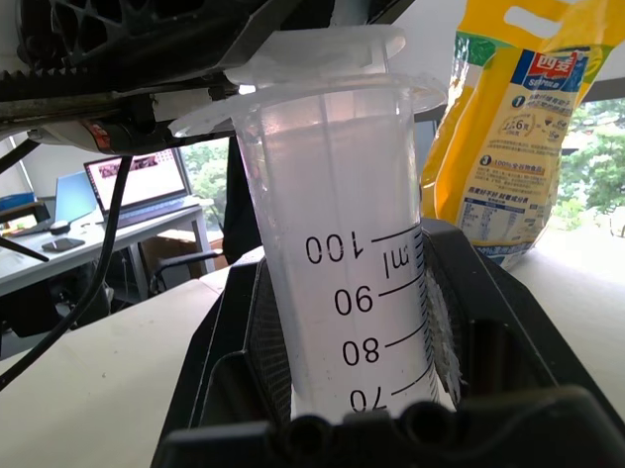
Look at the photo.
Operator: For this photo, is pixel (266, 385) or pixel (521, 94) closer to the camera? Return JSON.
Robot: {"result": "pixel (266, 385)"}
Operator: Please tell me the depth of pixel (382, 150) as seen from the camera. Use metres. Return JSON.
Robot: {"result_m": 0.073}
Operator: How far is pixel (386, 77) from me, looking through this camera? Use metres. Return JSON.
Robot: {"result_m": 0.071}
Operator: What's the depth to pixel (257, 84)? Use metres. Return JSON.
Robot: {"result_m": 0.071}
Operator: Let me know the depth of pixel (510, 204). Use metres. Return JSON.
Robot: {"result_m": 0.361}
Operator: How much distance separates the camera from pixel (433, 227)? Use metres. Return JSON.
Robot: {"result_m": 0.088}
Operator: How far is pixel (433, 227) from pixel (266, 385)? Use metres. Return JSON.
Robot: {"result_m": 0.049}
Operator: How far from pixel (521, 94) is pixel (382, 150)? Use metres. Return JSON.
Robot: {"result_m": 0.323}
